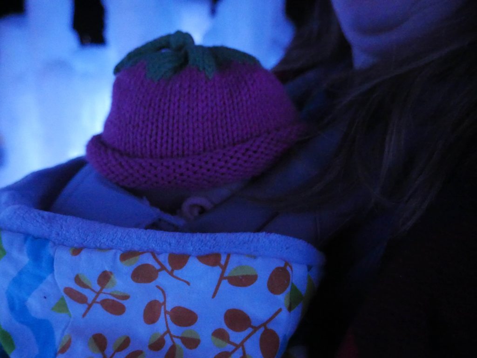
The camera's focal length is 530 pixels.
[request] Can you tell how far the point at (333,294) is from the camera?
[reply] 41.3cm
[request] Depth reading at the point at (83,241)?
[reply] 38.0cm
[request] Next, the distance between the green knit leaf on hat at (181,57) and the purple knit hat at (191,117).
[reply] 5.8cm
